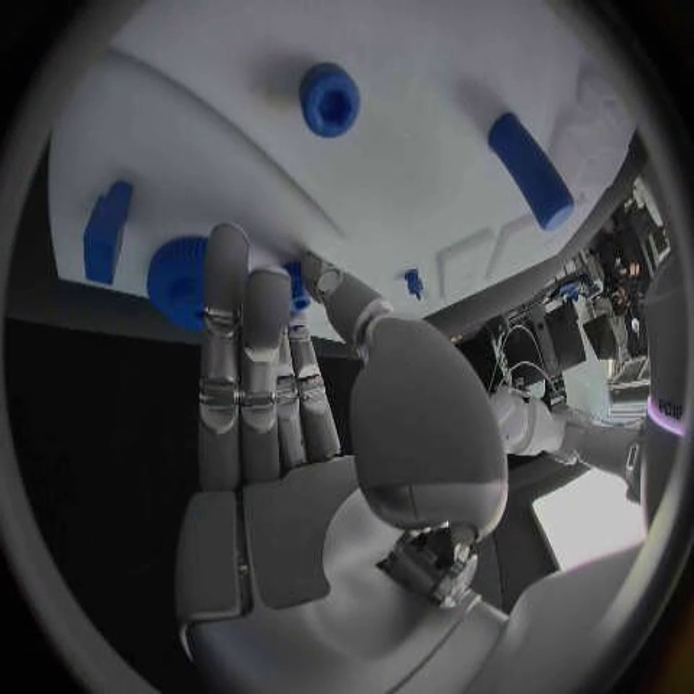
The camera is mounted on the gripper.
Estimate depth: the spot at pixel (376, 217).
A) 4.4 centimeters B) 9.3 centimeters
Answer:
B) 9.3 centimeters
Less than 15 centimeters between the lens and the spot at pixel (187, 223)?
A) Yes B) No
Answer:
A) Yes
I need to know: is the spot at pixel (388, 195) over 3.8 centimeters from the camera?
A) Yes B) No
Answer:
A) Yes
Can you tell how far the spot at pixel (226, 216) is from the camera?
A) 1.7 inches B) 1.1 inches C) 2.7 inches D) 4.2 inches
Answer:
C) 2.7 inches
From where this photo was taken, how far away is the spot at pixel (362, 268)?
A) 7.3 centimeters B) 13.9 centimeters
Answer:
B) 13.9 centimeters
